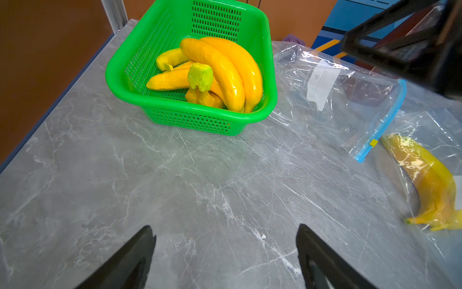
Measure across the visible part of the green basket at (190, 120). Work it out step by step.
Real size ≈ 26.6 cm
Edge pixels: (106, 68), (273, 68)
Size in pixels = 273 - 106 = 167 px
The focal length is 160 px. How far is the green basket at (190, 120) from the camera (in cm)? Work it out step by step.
Distance from the camera = focal length × real size / size in pixels = 160 × 26.6 / 167 = 25.5 cm
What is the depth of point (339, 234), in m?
0.259
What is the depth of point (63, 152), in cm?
26.3
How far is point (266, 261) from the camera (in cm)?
22.8
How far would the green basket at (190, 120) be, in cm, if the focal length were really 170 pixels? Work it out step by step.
Distance from the camera = focal length × real size / size in pixels = 170 × 26.6 / 167 = 27.1 cm
